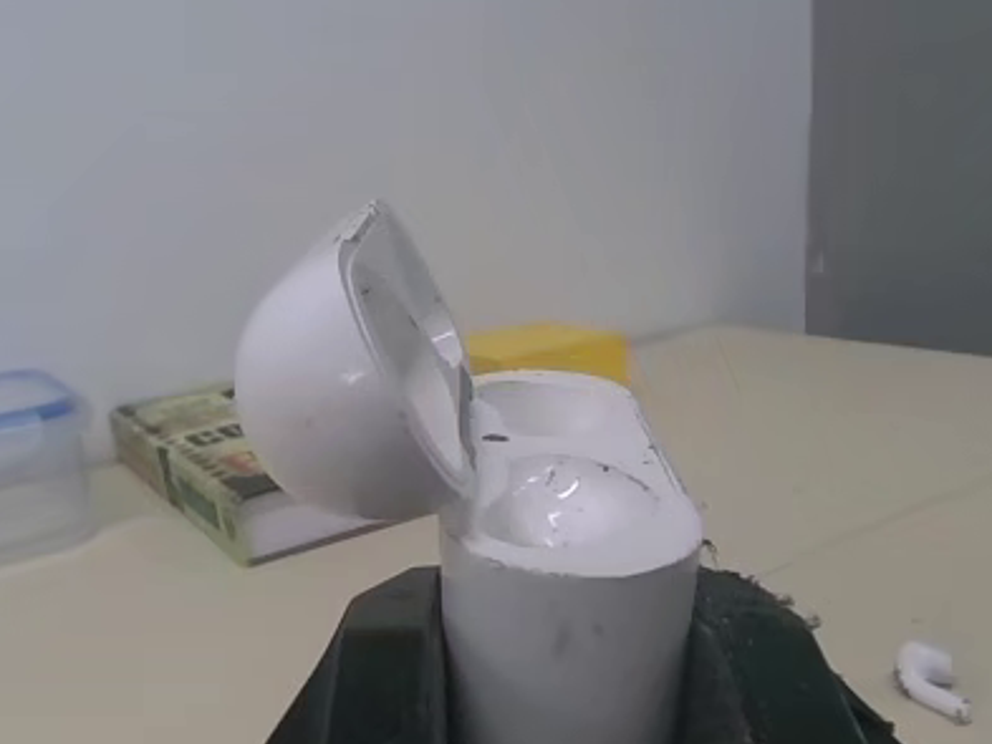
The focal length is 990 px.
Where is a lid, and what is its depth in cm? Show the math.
Location: (354, 389)
Endpoints: (296, 266), (414, 515)
Apparent size = √((414 − 296)² + (515 − 266)²) = 276 px
Physical size ≈ 2.0 cm
Depth = focal length × physical size ÷ apparent size = 990 × 2.0 ÷ 276 = 7.2 cm
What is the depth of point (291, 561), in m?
0.440
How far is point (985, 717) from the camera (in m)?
0.268
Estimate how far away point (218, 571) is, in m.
0.439
